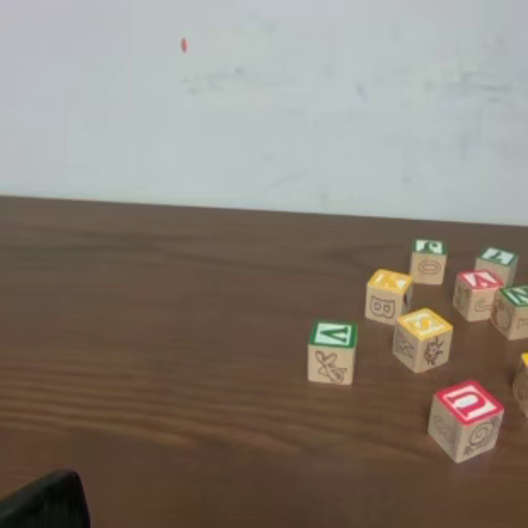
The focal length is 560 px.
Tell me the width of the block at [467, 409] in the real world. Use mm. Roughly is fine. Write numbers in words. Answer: Forty-two millimetres.
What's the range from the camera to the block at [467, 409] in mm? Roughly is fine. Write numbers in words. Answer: Three hundred thirteen millimetres.
